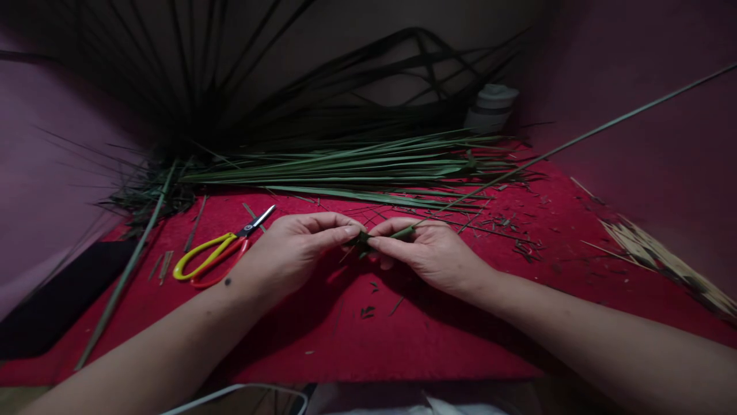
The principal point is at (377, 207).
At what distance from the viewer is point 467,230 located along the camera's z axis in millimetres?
241

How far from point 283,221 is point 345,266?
113 mm

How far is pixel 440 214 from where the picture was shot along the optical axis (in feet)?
0.87

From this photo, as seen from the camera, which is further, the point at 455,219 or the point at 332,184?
the point at 332,184

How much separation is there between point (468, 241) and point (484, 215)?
5.8 centimetres

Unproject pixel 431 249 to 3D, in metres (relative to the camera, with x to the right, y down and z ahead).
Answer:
(0.044, 0.046, 0.150)

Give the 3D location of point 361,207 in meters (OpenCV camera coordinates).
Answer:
(-0.026, 0.000, 0.292)

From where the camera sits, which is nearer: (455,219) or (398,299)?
(398,299)

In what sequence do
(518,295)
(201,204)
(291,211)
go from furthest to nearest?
(201,204) → (291,211) → (518,295)

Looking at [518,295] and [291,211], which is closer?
[518,295]

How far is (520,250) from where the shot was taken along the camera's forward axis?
218 mm

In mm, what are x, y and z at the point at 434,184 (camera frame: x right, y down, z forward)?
(94, -51, 303)

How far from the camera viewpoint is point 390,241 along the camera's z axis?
169 millimetres

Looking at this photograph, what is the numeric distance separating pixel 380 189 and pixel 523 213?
0.21m

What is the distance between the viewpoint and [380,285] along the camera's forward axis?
0.20 meters

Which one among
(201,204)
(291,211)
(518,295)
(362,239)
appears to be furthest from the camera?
(201,204)

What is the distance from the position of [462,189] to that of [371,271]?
0.701 feet

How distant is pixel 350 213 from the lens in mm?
287

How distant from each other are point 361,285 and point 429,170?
0.803 ft

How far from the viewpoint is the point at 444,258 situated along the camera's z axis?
144 millimetres

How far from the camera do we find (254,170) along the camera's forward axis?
0.35 m

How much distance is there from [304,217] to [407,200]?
16.8 cm

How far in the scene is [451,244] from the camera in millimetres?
149
